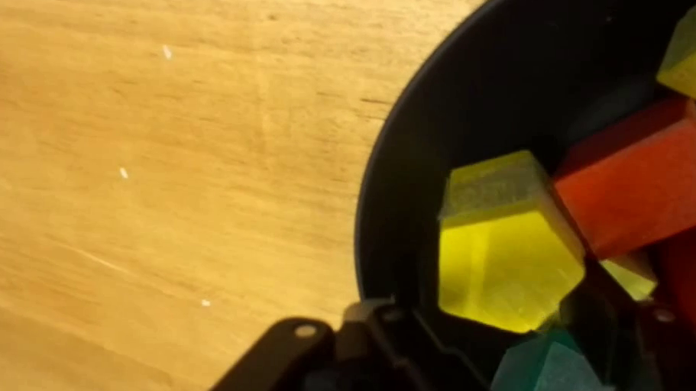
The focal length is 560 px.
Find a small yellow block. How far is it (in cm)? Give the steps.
Pixel: (629, 267)
Endpoints: (620, 255), (652, 290)
Span in pixels = sqrt((652 - 620)^2 + (290 - 255)^2) = 47 px
Actual span ≈ 1.4 cm
Depth = focal length * actual span / span in pixels = 560 * 1.4 / 47 = 16.7 cm
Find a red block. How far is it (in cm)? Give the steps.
Pixel: (643, 182)
Endpoints: (617, 124), (667, 235)
Span in pixels = sqrt((667 - 617)^2 + (235 - 124)^2) = 122 px
Actual span ≈ 3.4 cm
Depth = focal length * actual span / span in pixels = 560 * 3.4 / 122 = 15.6 cm
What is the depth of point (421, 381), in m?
0.094
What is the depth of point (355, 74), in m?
0.201
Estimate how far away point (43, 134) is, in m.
0.281
